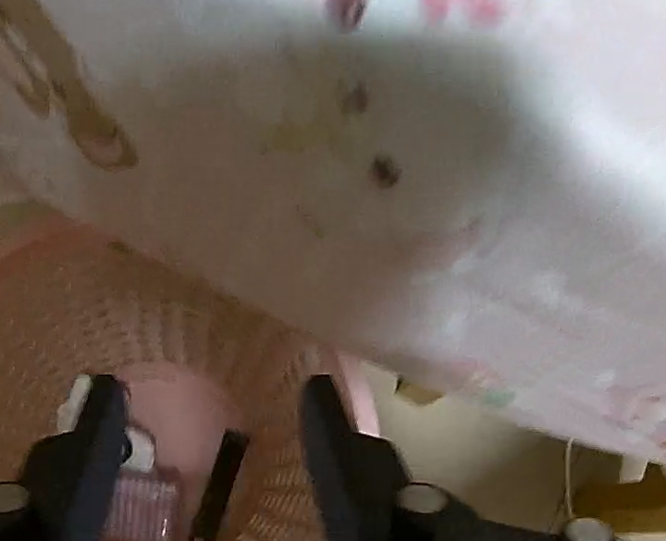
Prompt: Which is closer to where the photo was taken from, the spot at [465, 229] or the spot at [16, 134]?
Response: It's the spot at [465, 229].

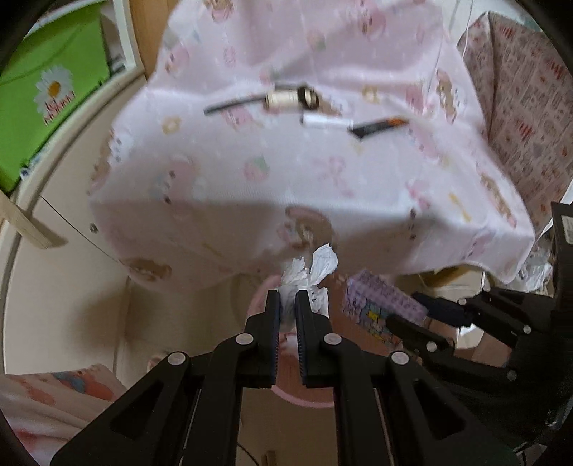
Prompt: Which is closer to where the photo was taken from, the spot at [384, 222] or the spot at [135, 286]?
Response: It's the spot at [384, 222].

